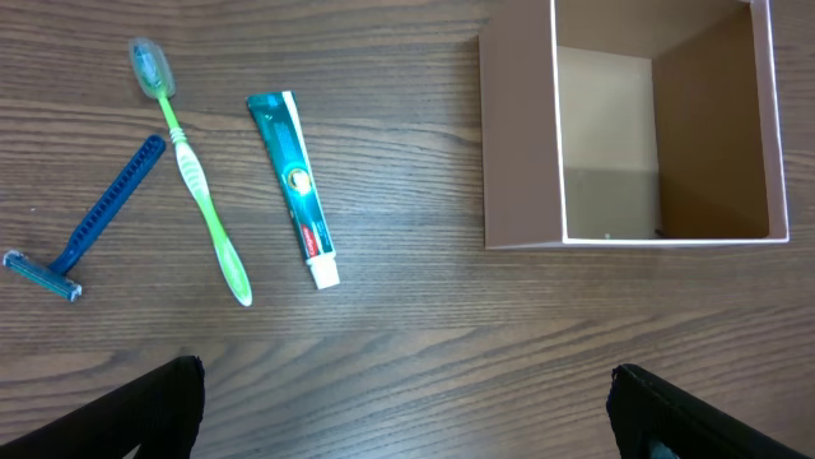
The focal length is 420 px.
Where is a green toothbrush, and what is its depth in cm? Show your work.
Position in the image: (150, 68)
Edge pixels: (140, 38), (237, 298)
Apparent size = sqrt((237 - 140)^2 + (298 - 38)^2) = 278 px
Physical size ≈ 17.8 cm
Depth = focal length * physical size / apparent size = 420 * 17.8 / 278 = 26.9 cm
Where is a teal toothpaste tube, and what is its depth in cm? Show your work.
Position in the image: (273, 107)
Edge pixels: (269, 94), (321, 288)
Apparent size = sqrt((321 - 269)^2 + (288 - 94)^2) = 201 px
Physical size ≈ 14.4 cm
Depth = focal length * physical size / apparent size = 420 * 14.4 / 201 = 30.1 cm
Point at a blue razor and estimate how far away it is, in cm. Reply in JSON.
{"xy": [49, 276], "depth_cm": 24.3}
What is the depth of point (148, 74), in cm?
26.3
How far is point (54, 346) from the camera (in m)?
0.26
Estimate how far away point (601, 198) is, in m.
0.37
